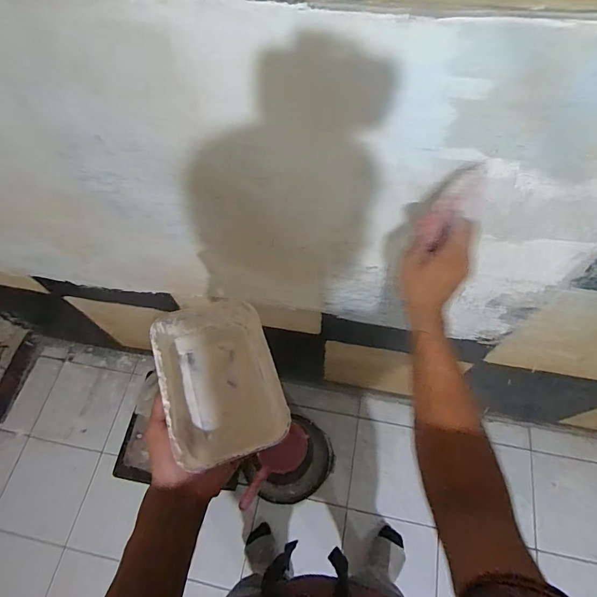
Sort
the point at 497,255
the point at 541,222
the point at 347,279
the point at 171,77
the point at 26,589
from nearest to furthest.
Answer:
1. the point at 171,77
2. the point at 541,222
3. the point at 497,255
4. the point at 347,279
5. the point at 26,589

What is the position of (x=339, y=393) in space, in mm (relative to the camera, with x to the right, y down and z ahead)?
(145, 339, 1422)

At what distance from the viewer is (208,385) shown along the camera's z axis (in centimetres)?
45.7

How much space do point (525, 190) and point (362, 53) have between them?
0.26 m

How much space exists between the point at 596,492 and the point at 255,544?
1.11 metres

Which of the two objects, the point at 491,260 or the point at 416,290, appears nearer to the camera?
the point at 416,290

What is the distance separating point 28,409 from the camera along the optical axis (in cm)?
140.1

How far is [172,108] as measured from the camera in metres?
0.47

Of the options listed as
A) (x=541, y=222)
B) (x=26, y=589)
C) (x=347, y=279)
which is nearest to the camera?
(x=541, y=222)

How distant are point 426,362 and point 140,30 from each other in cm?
47.3

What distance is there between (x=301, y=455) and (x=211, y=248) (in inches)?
26.97

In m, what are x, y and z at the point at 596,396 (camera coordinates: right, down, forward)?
(0.786, 0.259, 1.052)

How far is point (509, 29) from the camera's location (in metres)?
0.34

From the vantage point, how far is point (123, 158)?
22.22 inches

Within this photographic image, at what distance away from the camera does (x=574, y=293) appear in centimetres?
66.1

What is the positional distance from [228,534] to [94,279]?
2.882ft

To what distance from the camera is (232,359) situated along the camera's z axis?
476 millimetres

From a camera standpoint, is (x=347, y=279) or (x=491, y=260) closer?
(x=491, y=260)

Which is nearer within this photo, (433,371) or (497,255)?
(433,371)

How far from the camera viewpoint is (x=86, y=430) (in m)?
1.41

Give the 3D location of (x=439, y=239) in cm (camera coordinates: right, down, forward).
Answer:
(16.7, -7.0, 47.5)

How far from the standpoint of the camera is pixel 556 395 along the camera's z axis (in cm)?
107.8

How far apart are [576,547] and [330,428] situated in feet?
2.71
